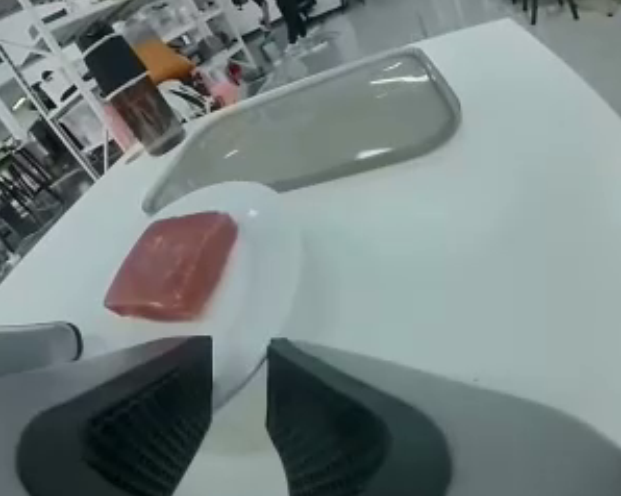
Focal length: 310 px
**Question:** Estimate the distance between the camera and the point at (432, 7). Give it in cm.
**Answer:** 293.7 cm

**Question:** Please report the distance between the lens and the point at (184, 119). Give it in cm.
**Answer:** 144.4 cm

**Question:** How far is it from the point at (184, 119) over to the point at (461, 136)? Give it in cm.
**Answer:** 154.3 cm

